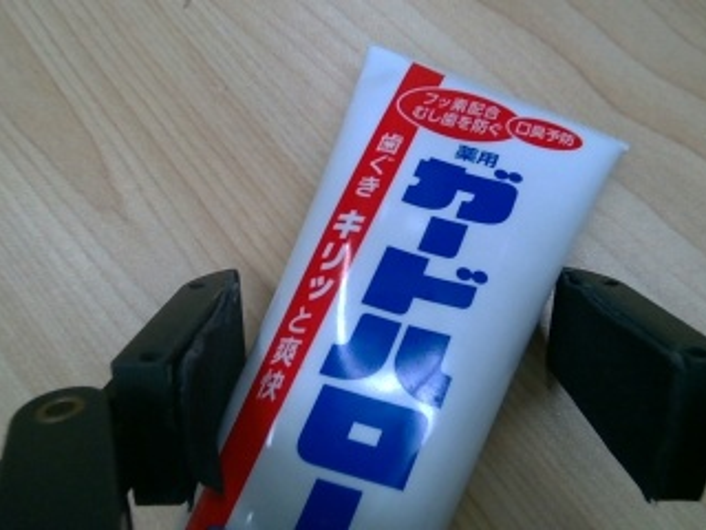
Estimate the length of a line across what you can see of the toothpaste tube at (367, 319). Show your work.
Actual size ≈ 4.4 cm
Edges: (281, 285), (511, 376)
Apparent size = sqrt((511 - 281)^2 + (376 - 285)^2) = 247 px
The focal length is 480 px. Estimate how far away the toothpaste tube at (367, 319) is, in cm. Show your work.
Depth = focal length * actual size / apparent size = 480 * 4.4 / 247 = 8.6 cm
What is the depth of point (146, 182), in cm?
11.4
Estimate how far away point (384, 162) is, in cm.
9.2
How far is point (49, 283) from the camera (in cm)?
11.0
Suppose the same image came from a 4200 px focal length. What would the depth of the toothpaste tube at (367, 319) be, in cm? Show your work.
Depth = focal length * actual size / apparent size = 4200 * 4.4 / 247 = 74.8 cm
